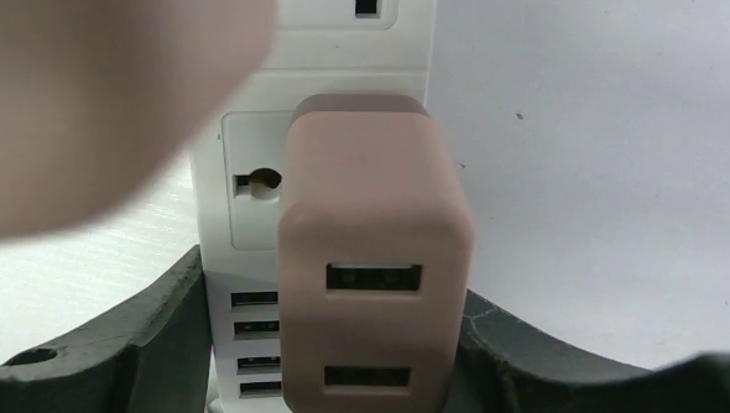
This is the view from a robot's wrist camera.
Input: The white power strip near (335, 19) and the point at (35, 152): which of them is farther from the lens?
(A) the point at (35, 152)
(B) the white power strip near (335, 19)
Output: (B) the white power strip near (335, 19)
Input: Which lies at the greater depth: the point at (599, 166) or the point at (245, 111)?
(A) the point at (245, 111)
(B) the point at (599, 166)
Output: (B) the point at (599, 166)
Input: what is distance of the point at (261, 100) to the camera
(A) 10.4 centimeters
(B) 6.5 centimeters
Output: (A) 10.4 centimeters
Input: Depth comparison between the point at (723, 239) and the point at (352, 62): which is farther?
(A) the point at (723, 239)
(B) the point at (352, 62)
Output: (A) the point at (723, 239)
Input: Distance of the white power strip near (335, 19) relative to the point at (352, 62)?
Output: 0.9 centimeters.
